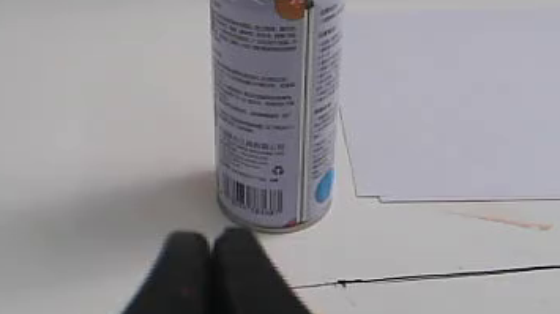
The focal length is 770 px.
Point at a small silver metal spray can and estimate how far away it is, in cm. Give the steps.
Pixel: (275, 90)
Edge pixels: (212, 56), (339, 56)
Size in the image = 339 - 212 = 127 px
True size ≈ 5.6 cm
Depth = focal length · true size / size in the image = 770 · 5.6 / 127 = 34.0 cm
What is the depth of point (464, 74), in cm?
50.0
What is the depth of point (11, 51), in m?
0.553
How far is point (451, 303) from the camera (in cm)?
34.5
